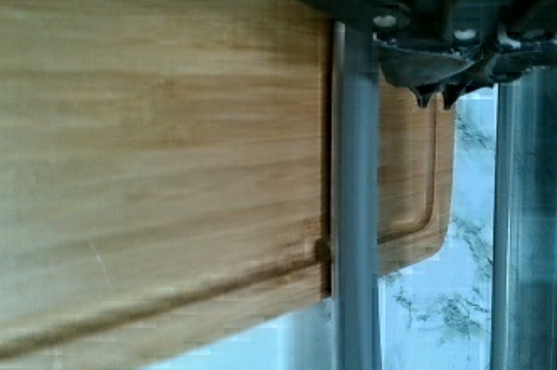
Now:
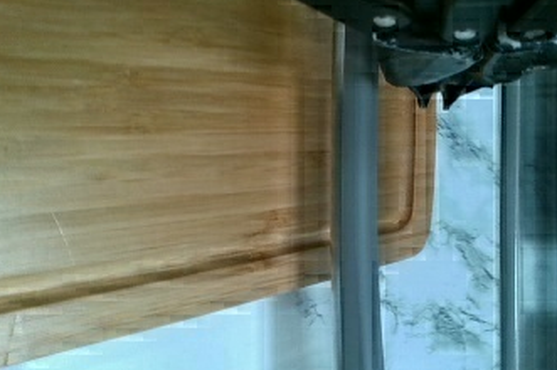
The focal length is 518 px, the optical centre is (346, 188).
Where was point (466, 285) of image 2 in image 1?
[472, 276]
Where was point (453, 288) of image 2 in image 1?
[461, 280]
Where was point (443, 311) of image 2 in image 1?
[451, 304]
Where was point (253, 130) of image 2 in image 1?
[286, 136]
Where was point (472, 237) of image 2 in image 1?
[478, 229]
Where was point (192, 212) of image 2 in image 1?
[228, 227]
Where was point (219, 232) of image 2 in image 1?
[254, 246]
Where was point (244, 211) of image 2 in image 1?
[278, 222]
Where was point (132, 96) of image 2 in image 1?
[167, 107]
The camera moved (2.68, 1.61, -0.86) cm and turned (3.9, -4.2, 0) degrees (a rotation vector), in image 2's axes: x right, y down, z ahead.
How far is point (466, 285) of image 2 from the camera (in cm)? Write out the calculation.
Same point in image 1: (472, 276)
Lens distortion: small
With the camera's turn undone = (472, 276) rotated by (-3.9, 4.2, 0) degrees = (515, 315)
Shift in x = 515 - 466 = 49 px
Pixels from centre = 515 - 346 = 169 px
Depth = (focal length * move right - pixels from centre * move ahead) / shift = (518 * 2.68 - 169 * (-0.86)) / 49 = (1388.24 - (-145.34)) / 49 = 1533.58 / 49 = 31.3 cm
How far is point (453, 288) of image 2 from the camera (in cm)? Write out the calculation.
Same point in image 1: (461, 280)
Lens distortion: small
With the camera's turn undone = (461, 280) rotated by (-3.9, 4.2, 0) degrees = (504, 319)
Shift in x = 504 - 453 = 51 px
Pixels from centre = 504 - 346 = 158 px
Depth = (focal length * move right - pixels from centre * move ahead) / shift = (518 * 2.68 - 158 * (-0.86)) / 51 = (1388.24 - (-135.88)) / 51 = 1524.12 / 51 = 29.9 cm
